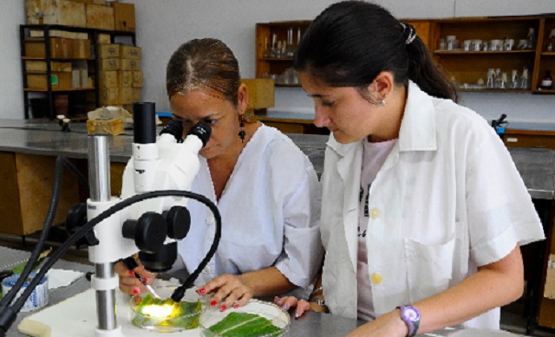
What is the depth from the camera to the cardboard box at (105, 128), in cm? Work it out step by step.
Opposite edges: (86, 128), (124, 126)
Actual size across the view ≈ 27.1 cm
Apparent size = sqrt((124 - 86)^2 + (128 - 126)^2) = 38 px
Focal length ≈ 500 px
Distance = focal length * actual size / apparent size = 500 * 27.1 / 38 = 356.6 cm
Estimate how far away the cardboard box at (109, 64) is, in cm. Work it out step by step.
Opposite edges: (99, 64), (120, 64)
Actual size across the view ≈ 25.7 cm
Apparent size = 120 - 99 = 21 px
Distance = focal length * actual size / apparent size = 500 * 25.7 / 21 = 611.9 cm
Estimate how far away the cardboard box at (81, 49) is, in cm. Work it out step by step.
Opposite edges: (81, 39), (81, 59)
Actual size across the view ≈ 23.0 cm
Apparent size = 59 - 39 = 20 px
Distance = focal length * actual size / apparent size = 500 * 23.0 / 20 = 575.0 cm
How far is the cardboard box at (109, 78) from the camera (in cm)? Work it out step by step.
Opposite edges: (99, 79), (118, 79)
Actual size across the view ≈ 23.2 cm
Apparent size = 118 - 99 = 19 px
Distance = focal length * actual size / apparent size = 500 * 23.2 / 19 = 610.5 cm
